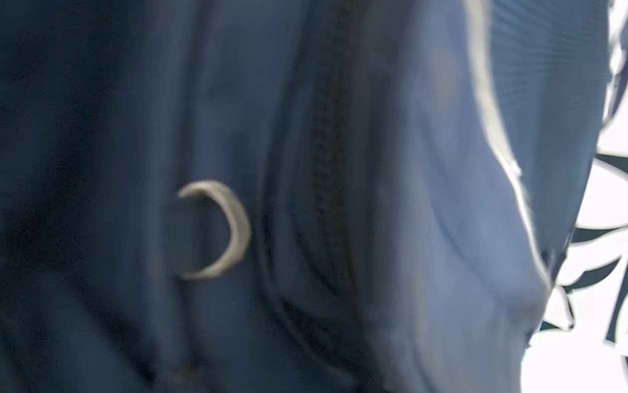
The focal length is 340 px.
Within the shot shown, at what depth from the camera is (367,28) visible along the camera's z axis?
0.053 meters

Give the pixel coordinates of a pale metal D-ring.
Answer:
[224, 231]

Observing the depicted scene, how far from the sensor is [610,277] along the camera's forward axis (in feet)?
1.929

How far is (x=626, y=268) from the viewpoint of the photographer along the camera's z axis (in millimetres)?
575

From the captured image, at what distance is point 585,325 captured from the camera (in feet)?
1.963

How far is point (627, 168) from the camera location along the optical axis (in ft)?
1.972

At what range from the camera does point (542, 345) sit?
639mm

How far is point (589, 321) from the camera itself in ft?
1.954

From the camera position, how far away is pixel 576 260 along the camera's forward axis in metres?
0.629
